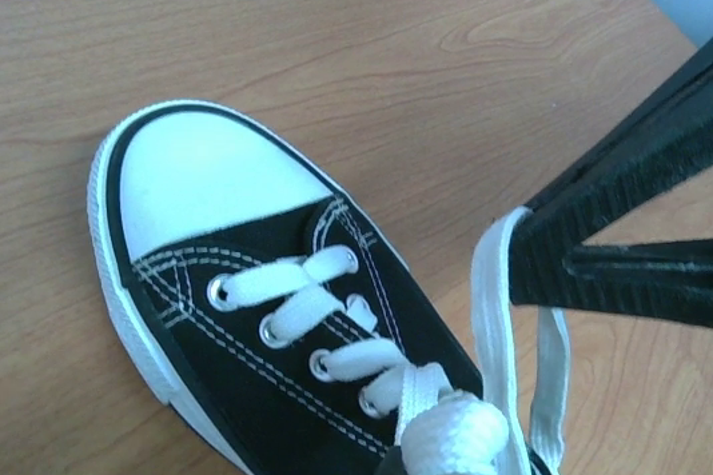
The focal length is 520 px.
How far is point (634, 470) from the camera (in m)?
0.224
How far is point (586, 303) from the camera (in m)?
0.115
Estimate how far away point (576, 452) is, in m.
0.215
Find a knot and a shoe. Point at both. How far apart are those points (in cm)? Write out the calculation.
Knot: pixel (451, 443), depth ≈ 7.4 cm
Shoe: pixel (271, 316), depth ≈ 14.1 cm
Offset in the image plane ≈ 4.7 cm
Depth offset = 14.1 − 7.4 = 6.7 cm
Total distance = √(offset in the image plane² + depth offset²) = √(4.7² + 6.7²) = 8.2 cm
